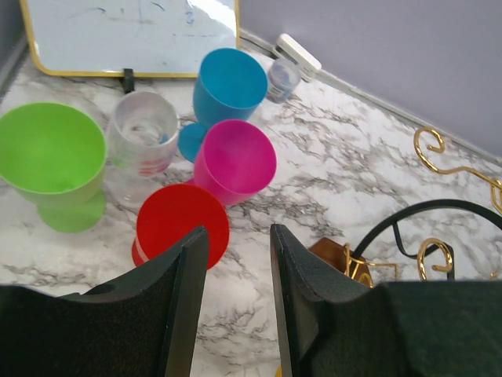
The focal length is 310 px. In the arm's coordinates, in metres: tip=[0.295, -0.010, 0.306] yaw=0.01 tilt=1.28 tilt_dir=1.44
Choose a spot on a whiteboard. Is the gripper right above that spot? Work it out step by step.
Whiteboard: pixel (161, 38)
Going straight down, the gripper lands at: (155, 282)
Offset right in the picture ≈ -0.036 m
Offset up in the picture ≈ 0.345 m
Picture right, in the arm's axes = (cos(yaw), sin(yaw)) = (cos(0.01), sin(0.01)) = (1.000, 0.010)
Picture up, in the arm's axes = (-sin(yaw), cos(yaw)) = (-0.010, 1.000)
Move = offset right × picture right + offset up × picture up = -0.036 × (1.000, 0.010) + 0.345 × (-0.010, 1.000) = (-0.039, 0.345) m
Goal = tip + move = (0.295, -0.010) + (-0.039, 0.345) = (0.256, 0.335) m
Length of the move = √((-0.039)² + 0.345²) = 0.347 m
Lined up (within 0.02 m)? 0.347 ≥ 0.02, so no
